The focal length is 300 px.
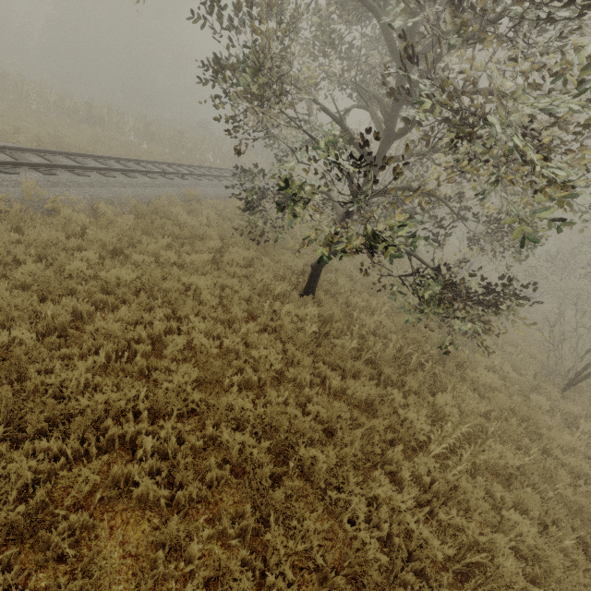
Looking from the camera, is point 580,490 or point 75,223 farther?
point 75,223

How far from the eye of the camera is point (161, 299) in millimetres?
6602

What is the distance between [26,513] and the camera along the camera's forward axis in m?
2.82

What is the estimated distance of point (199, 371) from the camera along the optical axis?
5.08 m

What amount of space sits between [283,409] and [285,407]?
43 centimetres

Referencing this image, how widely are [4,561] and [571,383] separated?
12.4m

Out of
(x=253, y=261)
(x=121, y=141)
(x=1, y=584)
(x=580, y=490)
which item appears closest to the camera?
(x=1, y=584)

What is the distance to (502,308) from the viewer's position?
24.9 ft

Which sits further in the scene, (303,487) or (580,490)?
(580,490)

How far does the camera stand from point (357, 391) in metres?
6.07

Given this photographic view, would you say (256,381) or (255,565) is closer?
(255,565)

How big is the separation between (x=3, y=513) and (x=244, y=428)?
2.68 metres

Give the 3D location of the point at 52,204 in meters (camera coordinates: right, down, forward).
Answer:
(-6.40, -2.39, 7.77)

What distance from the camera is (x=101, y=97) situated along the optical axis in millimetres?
32375

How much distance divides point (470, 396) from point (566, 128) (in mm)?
5947

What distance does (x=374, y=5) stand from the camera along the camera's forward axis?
6.08 metres

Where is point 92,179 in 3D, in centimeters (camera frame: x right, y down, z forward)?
(-703, -402, 1024)

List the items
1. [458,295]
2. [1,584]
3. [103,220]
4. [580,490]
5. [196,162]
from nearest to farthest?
1. [1,584]
2. [580,490]
3. [458,295]
4. [103,220]
5. [196,162]

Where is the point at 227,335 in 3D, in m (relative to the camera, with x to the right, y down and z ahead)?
(-1.42, 0.84, 6.19)

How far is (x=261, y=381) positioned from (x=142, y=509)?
2.51 metres

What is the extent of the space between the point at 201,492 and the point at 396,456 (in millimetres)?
3100

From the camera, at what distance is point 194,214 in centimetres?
1138

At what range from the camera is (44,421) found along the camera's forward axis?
3682 mm
